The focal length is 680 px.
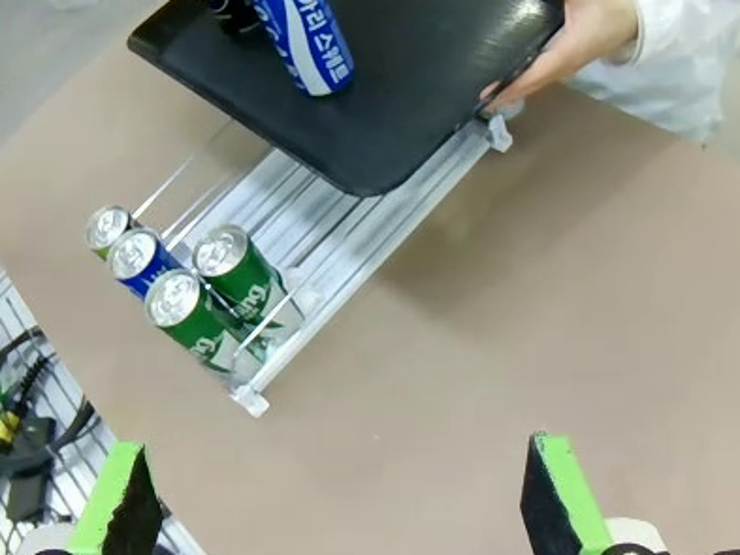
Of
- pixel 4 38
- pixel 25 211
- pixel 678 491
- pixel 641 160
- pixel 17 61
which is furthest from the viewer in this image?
pixel 4 38

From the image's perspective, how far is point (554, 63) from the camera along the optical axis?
18.91 inches

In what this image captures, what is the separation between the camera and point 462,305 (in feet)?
2.02

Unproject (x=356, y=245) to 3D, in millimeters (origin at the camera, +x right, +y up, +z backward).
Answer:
(-13, 32, -677)

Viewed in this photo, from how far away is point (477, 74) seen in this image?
20.50 inches

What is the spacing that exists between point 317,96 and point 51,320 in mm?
444

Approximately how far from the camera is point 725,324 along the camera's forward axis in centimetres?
53.0

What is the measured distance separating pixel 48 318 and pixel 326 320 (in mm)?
369

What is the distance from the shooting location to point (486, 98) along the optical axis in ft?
1.62

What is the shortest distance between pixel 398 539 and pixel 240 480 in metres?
0.16

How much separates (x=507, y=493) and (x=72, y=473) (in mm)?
593

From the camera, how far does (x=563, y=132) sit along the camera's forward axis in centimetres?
67.4

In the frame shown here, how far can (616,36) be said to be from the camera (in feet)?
1.59

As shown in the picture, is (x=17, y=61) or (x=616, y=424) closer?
(x=616, y=424)

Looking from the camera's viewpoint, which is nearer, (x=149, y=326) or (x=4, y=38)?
(x=149, y=326)

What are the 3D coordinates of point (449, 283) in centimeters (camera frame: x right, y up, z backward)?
(7.3, -0.6, -63.1)

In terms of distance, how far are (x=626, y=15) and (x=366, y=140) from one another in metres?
0.23

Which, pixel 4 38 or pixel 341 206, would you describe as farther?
pixel 4 38

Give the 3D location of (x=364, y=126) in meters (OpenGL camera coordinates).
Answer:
(-0.004, 0.120, -0.535)

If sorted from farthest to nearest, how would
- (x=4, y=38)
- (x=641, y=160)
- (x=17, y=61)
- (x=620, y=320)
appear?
(x=4, y=38)
(x=17, y=61)
(x=641, y=160)
(x=620, y=320)

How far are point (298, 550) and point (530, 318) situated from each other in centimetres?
28.2

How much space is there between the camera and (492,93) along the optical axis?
495 mm

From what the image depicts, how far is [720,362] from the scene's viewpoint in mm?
517
